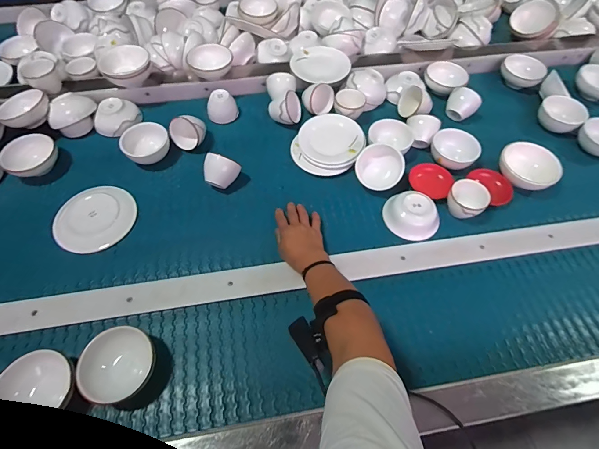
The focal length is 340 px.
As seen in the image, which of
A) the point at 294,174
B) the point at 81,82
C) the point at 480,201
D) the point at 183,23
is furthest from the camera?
the point at 183,23

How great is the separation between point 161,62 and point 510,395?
39.94 inches

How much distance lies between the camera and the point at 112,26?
0.852 meters

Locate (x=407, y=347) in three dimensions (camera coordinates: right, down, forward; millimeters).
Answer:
(181, 207, 570)

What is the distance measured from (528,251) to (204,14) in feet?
3.326

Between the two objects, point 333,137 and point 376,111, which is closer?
point 333,137

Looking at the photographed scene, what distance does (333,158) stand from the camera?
757 millimetres

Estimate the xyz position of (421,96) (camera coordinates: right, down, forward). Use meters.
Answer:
(0.285, -0.300, 0.791)

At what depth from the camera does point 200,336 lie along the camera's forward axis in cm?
56.7

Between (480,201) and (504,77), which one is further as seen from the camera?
(504,77)

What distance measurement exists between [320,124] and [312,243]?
329 mm

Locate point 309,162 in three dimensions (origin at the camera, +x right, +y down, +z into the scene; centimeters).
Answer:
(2.2, -14.1, 76.2)

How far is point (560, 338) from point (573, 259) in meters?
0.173

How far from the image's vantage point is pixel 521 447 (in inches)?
47.23

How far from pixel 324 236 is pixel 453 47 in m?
0.684

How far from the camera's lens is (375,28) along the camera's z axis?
92.9 centimetres

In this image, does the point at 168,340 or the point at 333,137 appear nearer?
the point at 168,340

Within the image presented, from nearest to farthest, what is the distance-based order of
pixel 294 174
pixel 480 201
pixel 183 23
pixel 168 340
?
1. pixel 168 340
2. pixel 480 201
3. pixel 294 174
4. pixel 183 23

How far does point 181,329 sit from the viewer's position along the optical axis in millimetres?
572

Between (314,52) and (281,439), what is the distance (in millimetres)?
865

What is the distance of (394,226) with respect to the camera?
672 mm

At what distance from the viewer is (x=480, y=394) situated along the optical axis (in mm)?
496

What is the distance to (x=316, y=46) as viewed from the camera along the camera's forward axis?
35.91 inches
